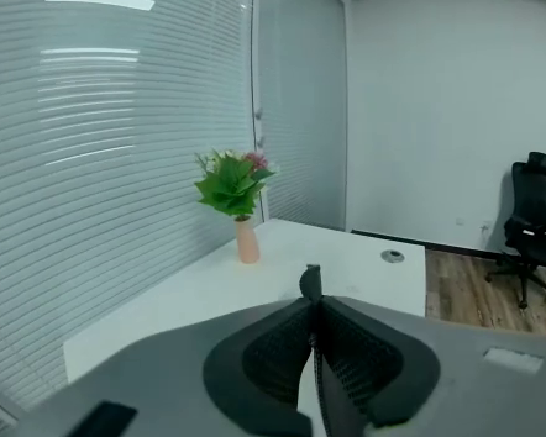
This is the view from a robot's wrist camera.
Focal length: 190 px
The depth of pixel (274, 111) is 75 cm.
The nearer to the camera, of pixel (383, 137) and pixel (411, 287), is pixel (411, 287).
The distance between the lens and pixel (201, 184) is 42 cm.
Between pixel (329, 149) and pixel (274, 111), the distance is 62 cm.
The distance separating pixel (350, 45) and pixel (411, 287) is roughly 201 cm.
